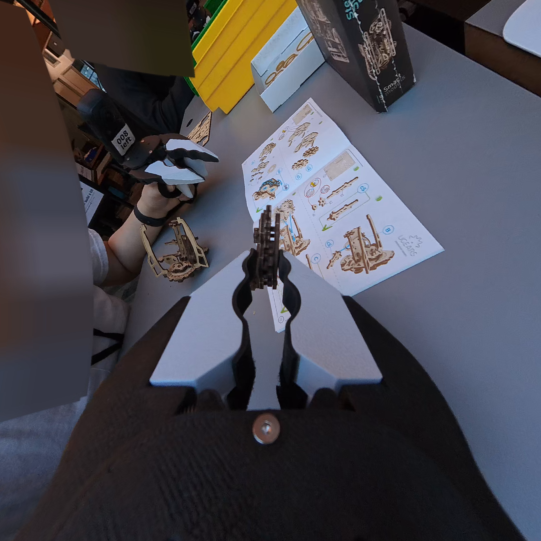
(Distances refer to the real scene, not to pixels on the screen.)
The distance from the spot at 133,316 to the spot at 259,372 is 0.346 meters.
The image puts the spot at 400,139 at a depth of 0.204 meters.
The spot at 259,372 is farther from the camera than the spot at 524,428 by 0.102 meters.
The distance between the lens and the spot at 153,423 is 0.054 meters.
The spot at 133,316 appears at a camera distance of 0.438 meters.
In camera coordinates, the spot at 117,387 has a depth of 0.062 meters.
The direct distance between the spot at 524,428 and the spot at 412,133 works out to 0.213 meters.
